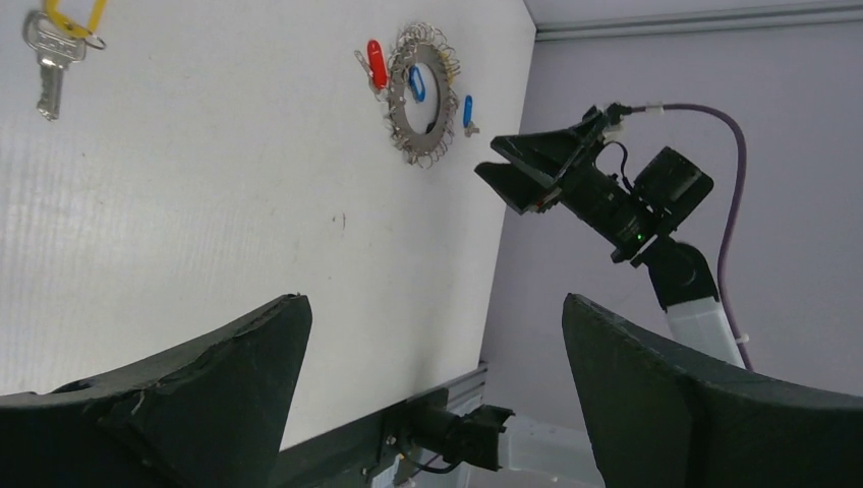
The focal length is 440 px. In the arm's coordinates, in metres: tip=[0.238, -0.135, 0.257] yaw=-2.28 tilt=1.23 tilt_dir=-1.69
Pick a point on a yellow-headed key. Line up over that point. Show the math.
Yellow-headed key: pixel (61, 41)
Spot straight below the gripper: (54, 231)
Error right in the picture ~ 0.026 m
Error up in the picture ~ 0.100 m
Picture right, in the arm's axes = (cos(yaw), sin(yaw)) = (cos(-2.28), sin(-2.28)) = (-0.651, -0.759)
Picture up, in the arm's axes = (-sin(yaw), cos(yaw)) = (0.759, -0.651)
Move = error right * picture right + error up * picture up = 0.026 * (-0.651, -0.759) + 0.100 * (0.759, -0.651) = (0.059, -0.085) m
Target = tip + move = (0.238, -0.135) + (0.059, -0.085) = (0.297, -0.220) m
Distance to move = sqrt(0.059**2 + (-0.085)**2) = 0.103 m
Lined up already (within 0.02 m)? 0.103 >= 0.02, so no
